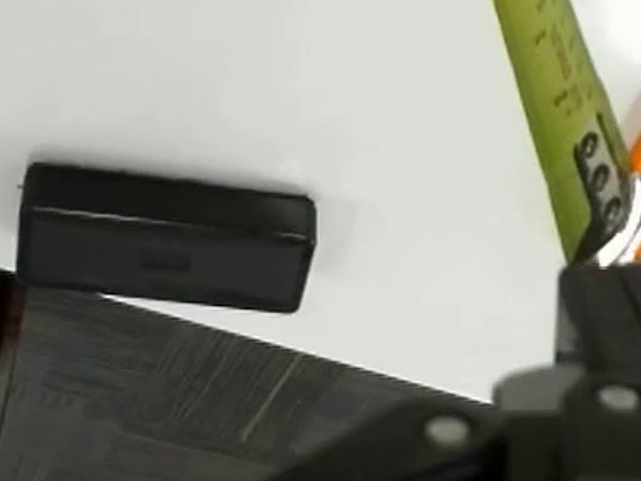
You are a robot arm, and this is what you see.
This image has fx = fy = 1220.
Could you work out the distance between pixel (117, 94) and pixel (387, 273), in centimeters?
around 15.7 cm
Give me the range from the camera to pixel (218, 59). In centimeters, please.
around 49.2 cm
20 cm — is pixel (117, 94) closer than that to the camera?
no
